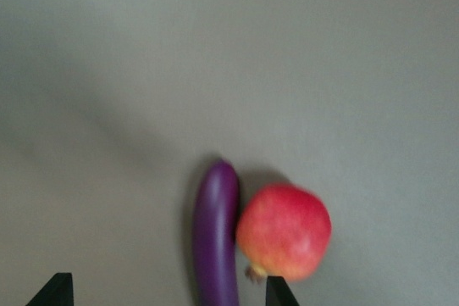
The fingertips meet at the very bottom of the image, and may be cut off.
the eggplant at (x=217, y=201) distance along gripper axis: 112 millimetres
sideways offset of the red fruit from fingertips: right: 81 millimetres
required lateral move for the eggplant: right
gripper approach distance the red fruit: 84 millimetres
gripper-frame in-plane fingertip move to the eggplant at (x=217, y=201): right: 32 millimetres and up: 27 millimetres
